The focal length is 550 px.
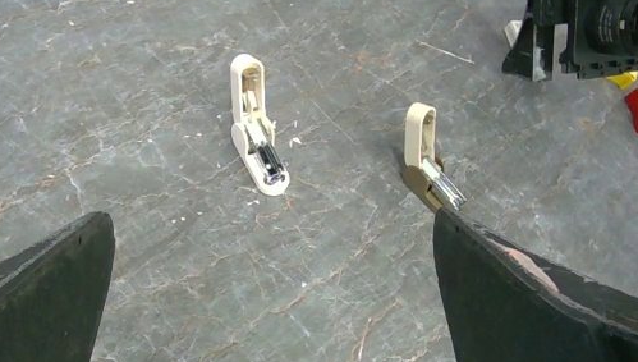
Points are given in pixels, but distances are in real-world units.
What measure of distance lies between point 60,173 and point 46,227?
1.71 inches

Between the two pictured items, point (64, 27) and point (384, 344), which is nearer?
point (384, 344)

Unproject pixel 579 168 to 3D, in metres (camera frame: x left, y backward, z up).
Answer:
(-0.262, -0.577, 0.014)

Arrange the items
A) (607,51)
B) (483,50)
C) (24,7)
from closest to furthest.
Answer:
(24,7), (607,51), (483,50)

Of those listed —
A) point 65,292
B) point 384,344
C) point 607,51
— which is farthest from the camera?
point 607,51

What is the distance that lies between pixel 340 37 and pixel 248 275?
0.891 ft

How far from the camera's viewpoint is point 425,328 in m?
0.438

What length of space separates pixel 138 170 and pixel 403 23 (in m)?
0.334

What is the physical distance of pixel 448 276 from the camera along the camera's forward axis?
140mm

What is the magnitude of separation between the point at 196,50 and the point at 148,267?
209 mm

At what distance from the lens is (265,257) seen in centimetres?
42.2

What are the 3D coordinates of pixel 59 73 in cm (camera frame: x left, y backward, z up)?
(21.4, -43.6, 8.9)

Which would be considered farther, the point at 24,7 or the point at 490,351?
the point at 24,7

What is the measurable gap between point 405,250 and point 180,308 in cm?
18.9

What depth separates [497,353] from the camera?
11.0 cm

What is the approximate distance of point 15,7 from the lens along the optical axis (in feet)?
1.483

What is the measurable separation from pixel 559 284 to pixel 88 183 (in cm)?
37.3

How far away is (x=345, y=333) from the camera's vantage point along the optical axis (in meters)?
0.415

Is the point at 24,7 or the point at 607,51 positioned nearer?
the point at 24,7

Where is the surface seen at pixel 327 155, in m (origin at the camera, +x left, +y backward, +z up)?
(-0.007, -0.485, 0.023)

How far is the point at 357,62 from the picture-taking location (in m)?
0.550

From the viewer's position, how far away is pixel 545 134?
58.5 centimetres

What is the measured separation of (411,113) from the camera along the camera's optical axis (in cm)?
45.4
